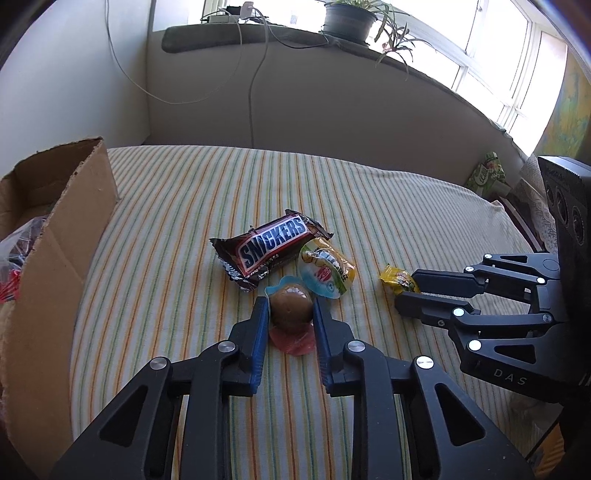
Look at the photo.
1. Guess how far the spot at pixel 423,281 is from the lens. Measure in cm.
Somewhere near 15.0 centimeters.
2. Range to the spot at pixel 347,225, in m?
0.193 meters from the camera.
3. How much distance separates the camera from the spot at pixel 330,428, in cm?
About 8.8 centimeters.
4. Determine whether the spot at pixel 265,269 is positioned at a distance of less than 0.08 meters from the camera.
No
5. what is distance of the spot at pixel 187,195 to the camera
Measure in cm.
Somewhere near 18.1 centimeters.
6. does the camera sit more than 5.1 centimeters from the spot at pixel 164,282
Yes
